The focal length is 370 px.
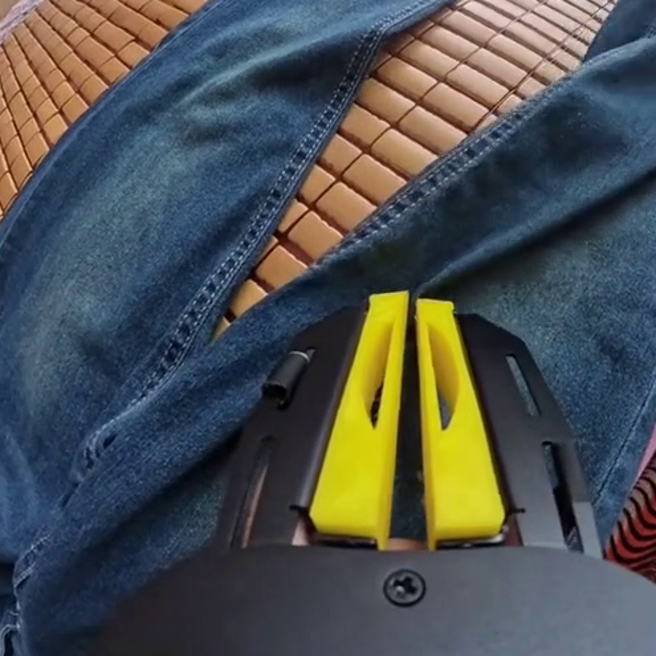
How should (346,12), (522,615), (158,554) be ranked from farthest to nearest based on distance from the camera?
(346,12) > (158,554) > (522,615)

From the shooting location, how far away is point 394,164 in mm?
232

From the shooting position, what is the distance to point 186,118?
10.84 inches

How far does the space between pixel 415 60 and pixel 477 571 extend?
320 millimetres

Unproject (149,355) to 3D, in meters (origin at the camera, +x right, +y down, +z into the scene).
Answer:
(-0.117, 0.019, 0.235)

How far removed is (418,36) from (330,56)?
0.254 feet

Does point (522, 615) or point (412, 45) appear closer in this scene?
point (522, 615)

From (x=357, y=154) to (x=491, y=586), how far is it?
0.818 feet

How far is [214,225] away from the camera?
0.246 meters

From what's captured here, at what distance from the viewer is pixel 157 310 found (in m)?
0.241

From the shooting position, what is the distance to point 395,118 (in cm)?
23.8

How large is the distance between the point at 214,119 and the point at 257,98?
0.038 m

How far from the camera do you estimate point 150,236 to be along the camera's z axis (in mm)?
255

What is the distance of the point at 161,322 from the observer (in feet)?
0.785

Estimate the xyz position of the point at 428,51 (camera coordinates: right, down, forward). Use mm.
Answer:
(71, -224, 244)

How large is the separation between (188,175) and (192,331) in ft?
0.394

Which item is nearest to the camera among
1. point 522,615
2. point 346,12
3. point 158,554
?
point 522,615

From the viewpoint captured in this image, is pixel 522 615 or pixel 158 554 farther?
pixel 158 554

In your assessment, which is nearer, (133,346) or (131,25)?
(133,346)

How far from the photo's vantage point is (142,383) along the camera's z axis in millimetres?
230

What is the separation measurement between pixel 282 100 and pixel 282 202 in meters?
0.095

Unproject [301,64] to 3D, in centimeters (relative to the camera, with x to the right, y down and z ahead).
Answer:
(-3.2, -21.0, 26.0)

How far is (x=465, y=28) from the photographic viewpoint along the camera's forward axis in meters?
0.242
